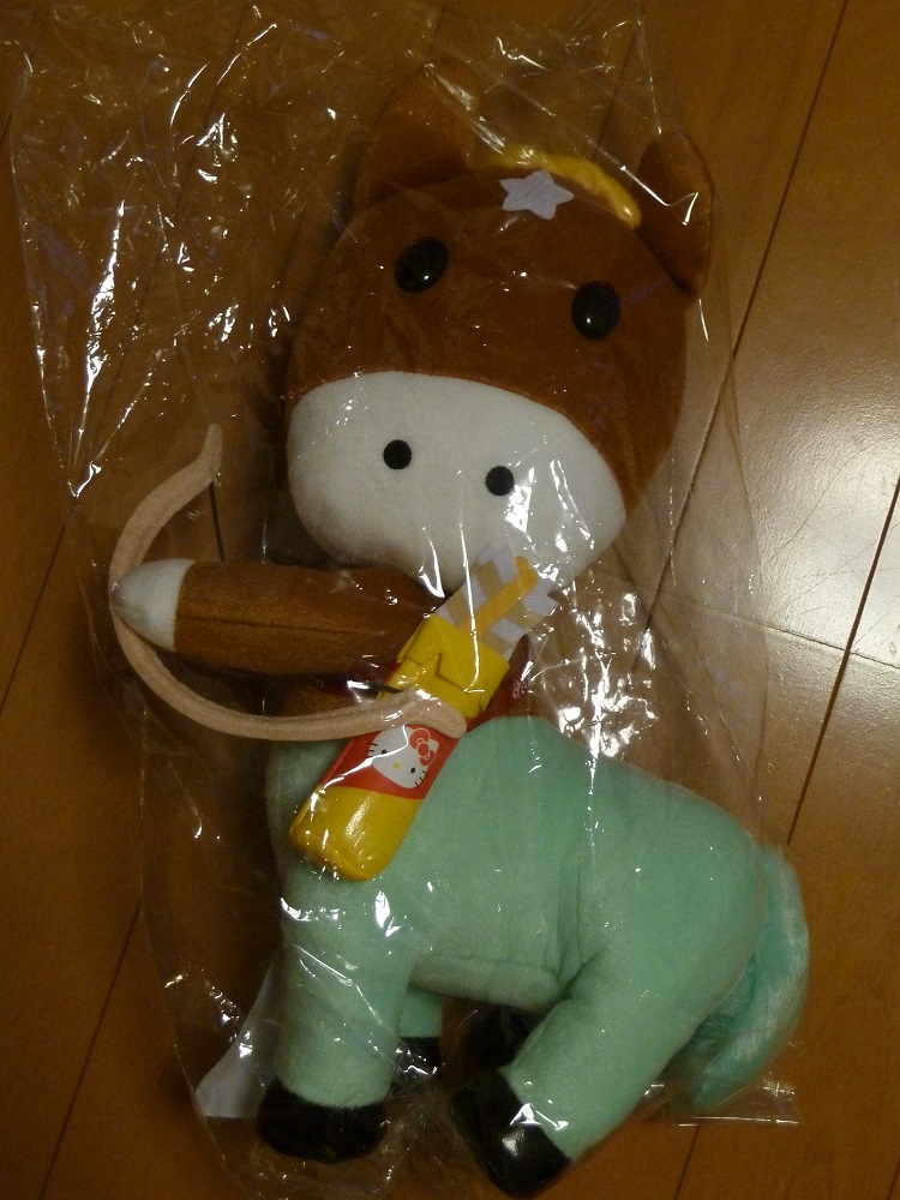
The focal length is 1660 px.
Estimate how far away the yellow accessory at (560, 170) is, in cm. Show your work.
Opposite edges: (488, 153), (642, 217)
Actual size ~ 6.0 cm
Size in the image = sqrt((642 - 488)**2 + (217 - 153)**2) = 167 px
Distance = focal length * actual size / size in the image = 1660 * 6.0 / 167 = 59.6 cm
